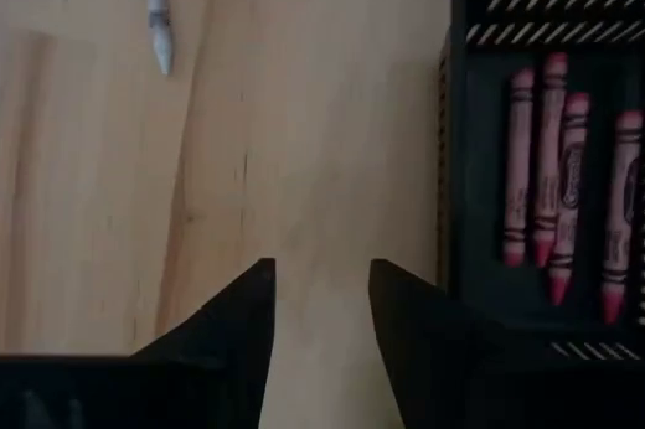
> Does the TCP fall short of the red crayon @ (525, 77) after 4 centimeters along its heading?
yes
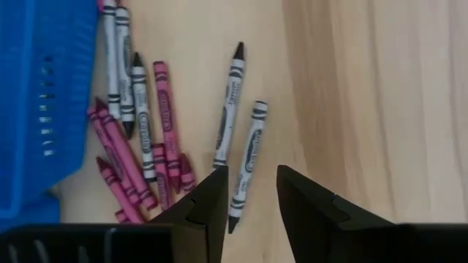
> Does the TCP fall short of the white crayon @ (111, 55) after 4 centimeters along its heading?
yes
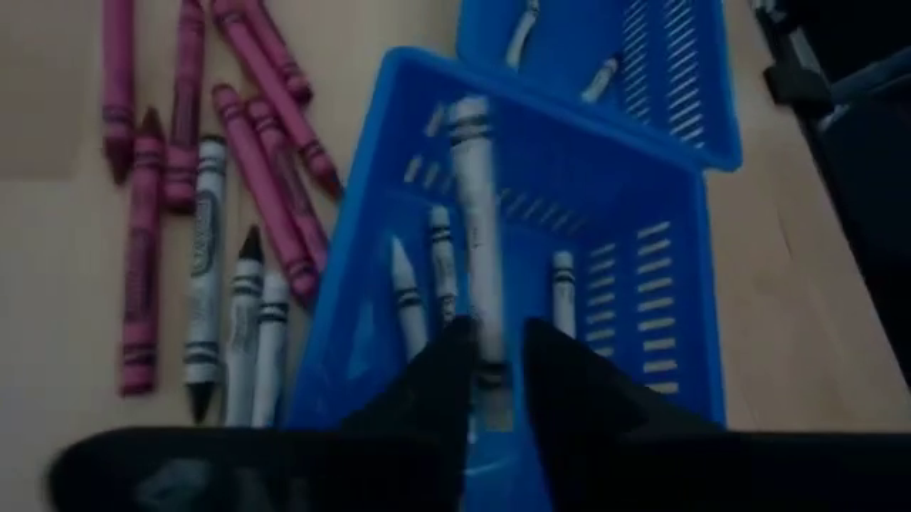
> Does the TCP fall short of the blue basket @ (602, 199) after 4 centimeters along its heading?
yes
